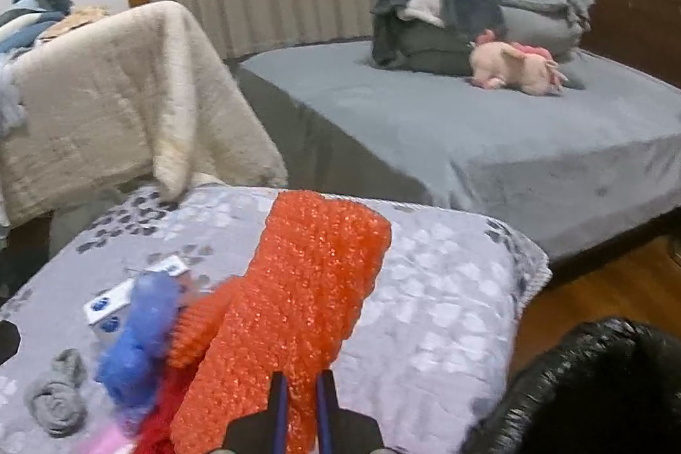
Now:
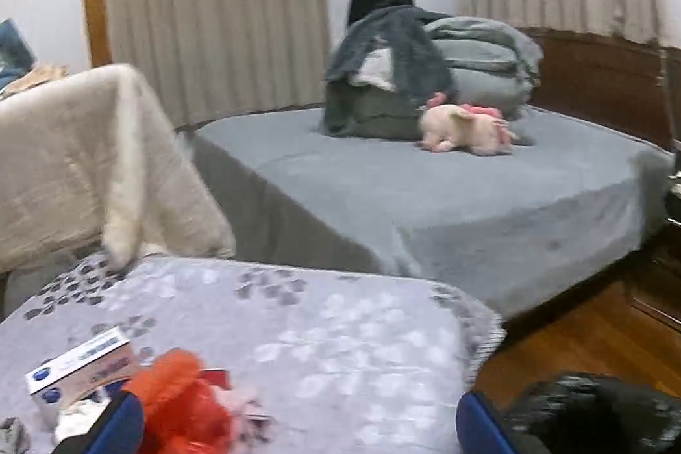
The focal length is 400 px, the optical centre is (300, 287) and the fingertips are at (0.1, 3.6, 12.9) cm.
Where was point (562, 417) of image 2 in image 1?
[604, 360]
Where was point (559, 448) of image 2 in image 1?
[600, 390]
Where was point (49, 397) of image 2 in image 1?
[107, 327]
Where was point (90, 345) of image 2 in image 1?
[148, 273]
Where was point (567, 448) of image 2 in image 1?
[607, 392]
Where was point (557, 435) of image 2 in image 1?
[598, 377]
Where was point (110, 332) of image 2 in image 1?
[168, 260]
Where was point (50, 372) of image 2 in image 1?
[109, 302]
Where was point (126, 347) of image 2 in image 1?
[184, 275]
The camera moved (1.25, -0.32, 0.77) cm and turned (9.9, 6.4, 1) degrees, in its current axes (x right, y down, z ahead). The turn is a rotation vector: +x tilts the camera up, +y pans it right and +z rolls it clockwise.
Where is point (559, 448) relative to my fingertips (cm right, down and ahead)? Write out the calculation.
Match in image 1: (600, 390)
Lens distortion: too large to triangulate
Depth ~ 24.1 cm
Right of the camera ~ 20.0 cm
Down from the camera ~ 12.4 cm
Offset = (right, down, depth) - fingertips = (20.0, 12.4, 24.1) - (0.1, 3.6, 12.9) = (19.9, 8.8, 11.2) cm
Would closing now pinch that exact spot? no
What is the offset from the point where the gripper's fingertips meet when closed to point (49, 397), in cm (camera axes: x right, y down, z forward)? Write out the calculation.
Match in image 1: (107, 327)
Lens distortion: too large to triangulate
Depth ~ 27.9 cm
Right of the camera ~ -21.3 cm
Down from the camera ~ 9.3 cm
Offset = (right, down, depth) - fingertips = (-21.3, 9.3, 27.9) - (0.1, 3.6, 12.9) = (-21.4, 5.7, 15.0) cm
Would closing now pinch that exact spot? no
